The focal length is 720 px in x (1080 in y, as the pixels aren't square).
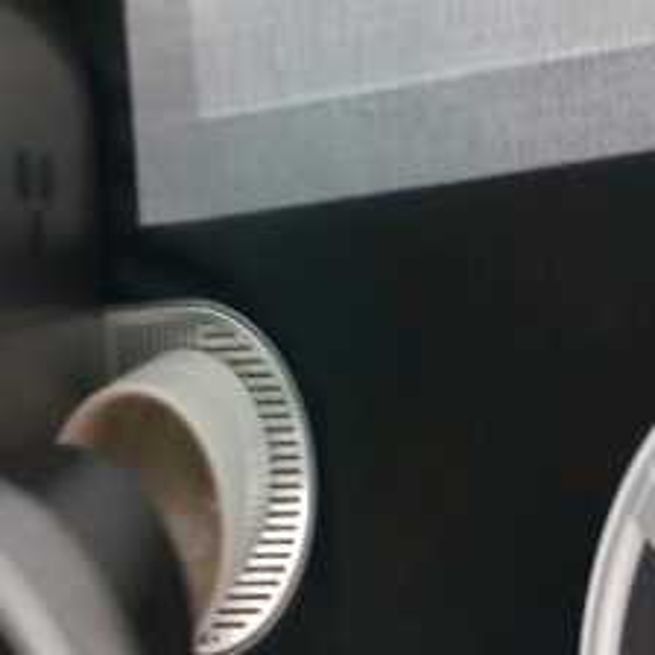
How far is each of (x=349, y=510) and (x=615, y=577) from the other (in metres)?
0.16

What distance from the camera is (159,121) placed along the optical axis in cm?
45.1

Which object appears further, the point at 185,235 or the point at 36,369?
the point at 185,235

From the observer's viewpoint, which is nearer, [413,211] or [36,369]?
[36,369]

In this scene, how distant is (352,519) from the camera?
1.478 feet

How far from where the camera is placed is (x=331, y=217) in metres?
0.44

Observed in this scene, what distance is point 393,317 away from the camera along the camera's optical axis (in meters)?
0.44

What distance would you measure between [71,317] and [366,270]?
172mm

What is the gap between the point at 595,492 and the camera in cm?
43.5

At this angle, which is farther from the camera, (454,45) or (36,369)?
(454,45)

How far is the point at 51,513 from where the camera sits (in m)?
0.20

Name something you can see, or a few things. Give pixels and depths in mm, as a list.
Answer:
- mug (147,440): 430 mm
- slotted drip tray (288,481): 429 mm

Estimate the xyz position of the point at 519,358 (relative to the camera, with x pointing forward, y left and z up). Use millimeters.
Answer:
(436, -110, -12)

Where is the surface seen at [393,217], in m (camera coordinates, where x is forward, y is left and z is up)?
(0.440, -0.034, 0.045)

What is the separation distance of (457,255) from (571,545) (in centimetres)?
13.5

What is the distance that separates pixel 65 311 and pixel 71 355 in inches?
0.68

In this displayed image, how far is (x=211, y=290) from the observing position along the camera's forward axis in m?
0.45

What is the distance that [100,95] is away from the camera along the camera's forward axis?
453 millimetres
